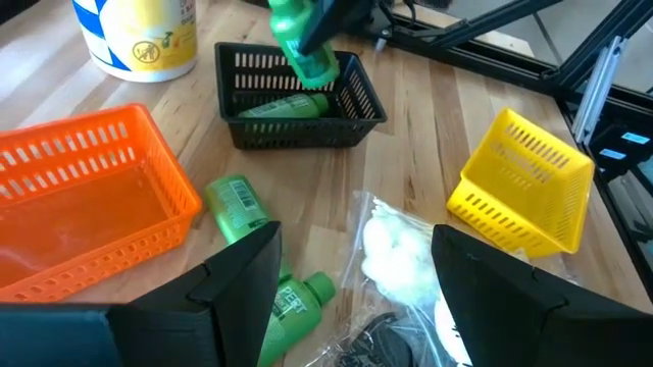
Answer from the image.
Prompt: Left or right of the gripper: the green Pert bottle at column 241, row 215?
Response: left

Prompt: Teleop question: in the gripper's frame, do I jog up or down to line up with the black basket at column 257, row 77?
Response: up

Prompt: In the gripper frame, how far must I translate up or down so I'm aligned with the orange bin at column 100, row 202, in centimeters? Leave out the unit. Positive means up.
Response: -4.6

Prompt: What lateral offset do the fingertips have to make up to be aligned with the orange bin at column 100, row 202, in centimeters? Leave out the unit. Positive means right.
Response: -19.4

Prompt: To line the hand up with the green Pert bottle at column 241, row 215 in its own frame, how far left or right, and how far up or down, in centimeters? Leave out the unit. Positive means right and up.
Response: (-8.0, -5.5)

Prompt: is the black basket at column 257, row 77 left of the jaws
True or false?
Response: True.

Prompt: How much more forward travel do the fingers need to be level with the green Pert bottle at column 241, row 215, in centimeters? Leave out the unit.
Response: 14.0

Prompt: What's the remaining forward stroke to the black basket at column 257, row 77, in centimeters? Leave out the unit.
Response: 28.7

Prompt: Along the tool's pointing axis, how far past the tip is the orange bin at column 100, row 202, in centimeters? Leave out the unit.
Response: 14.6

